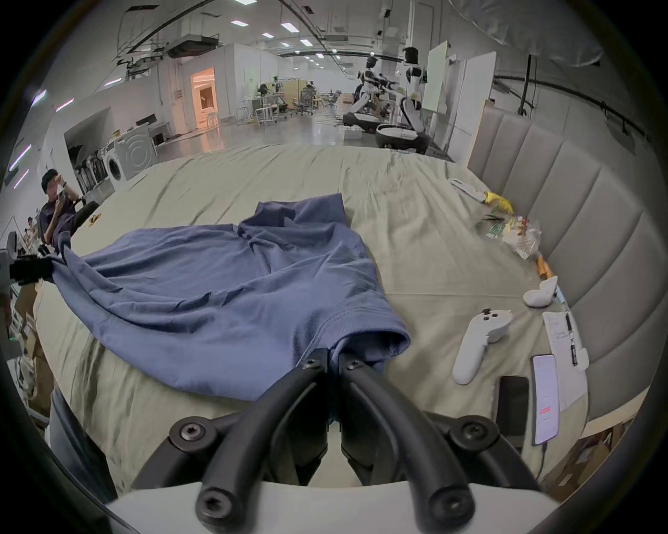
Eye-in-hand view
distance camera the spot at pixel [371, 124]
115.5 in

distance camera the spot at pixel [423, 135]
81.3 in

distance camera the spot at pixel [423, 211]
17.0 in

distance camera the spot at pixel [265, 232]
12.8 in

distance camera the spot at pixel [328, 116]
172.7 in

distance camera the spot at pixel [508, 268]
12.7 in

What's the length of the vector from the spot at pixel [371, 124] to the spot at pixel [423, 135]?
51.5 in

